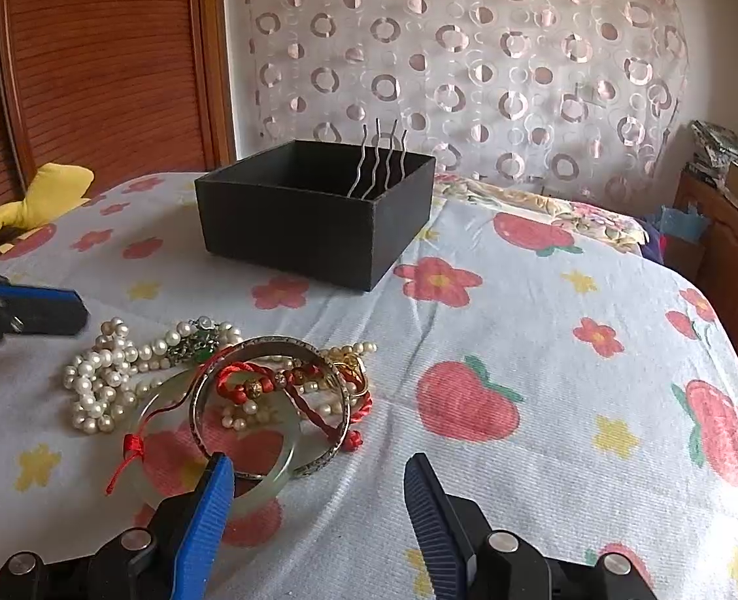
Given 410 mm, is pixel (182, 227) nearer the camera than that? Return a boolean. true
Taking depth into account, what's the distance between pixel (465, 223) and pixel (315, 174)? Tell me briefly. That's roughly 133 mm.
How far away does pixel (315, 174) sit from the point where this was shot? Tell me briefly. Around 332 mm.
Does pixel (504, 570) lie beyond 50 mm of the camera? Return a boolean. true
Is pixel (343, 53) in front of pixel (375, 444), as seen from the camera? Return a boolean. false
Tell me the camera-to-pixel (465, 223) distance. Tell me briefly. Maybe 334 mm.
